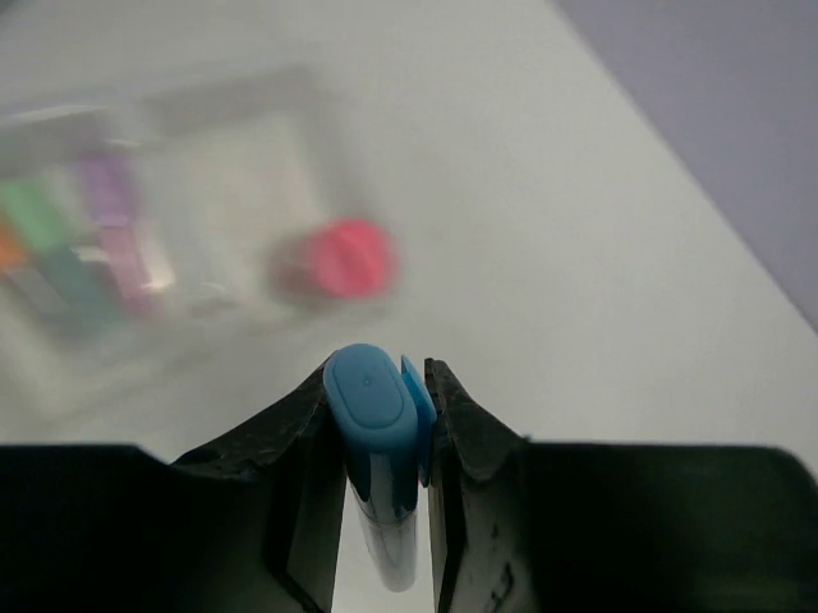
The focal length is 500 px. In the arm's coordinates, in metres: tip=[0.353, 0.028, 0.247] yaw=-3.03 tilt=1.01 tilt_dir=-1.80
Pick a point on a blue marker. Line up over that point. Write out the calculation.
Blue marker: at (381, 408)
Going straight down, the gripper lands at: (247, 346)
Offset right in the picture ≈ -0.021 m (measured parallel to the ground, though from here the point appears right of the landing spot)
Offset up in the picture ≈ -0.006 m
Picture right, in the arm's axes = (cos(yaw), sin(yaw)) = (cos(-3.03), sin(-3.03)) = (-0.994, -0.111)
Picture up, in the arm's axes = (-sin(yaw), cos(yaw)) = (0.111, -0.994)
Move = offset right · picture right + offset up · picture up = -0.021 · (-0.994, -0.111) + (-0.006) · (0.111, -0.994) = (0.020, 0.008) m
Goal = tip + move = (0.353, 0.028) + (0.020, 0.008) = (0.373, 0.036) m
Distance to move = √(0.020² + 0.008²) = 0.022 m
Lined up to begin with (within 0.02 m)? 0.022 ≥ 0.02, so no
